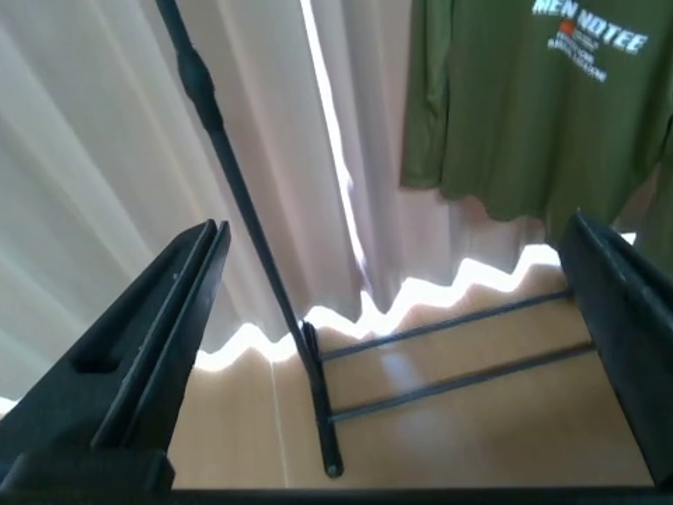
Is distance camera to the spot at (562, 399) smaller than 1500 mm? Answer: Yes.
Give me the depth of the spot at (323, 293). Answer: 1190 mm.
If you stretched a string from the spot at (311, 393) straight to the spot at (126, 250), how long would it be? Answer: 517 mm.
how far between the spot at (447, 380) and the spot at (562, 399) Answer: 256 mm.
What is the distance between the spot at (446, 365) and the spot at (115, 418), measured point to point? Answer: 1081 mm.
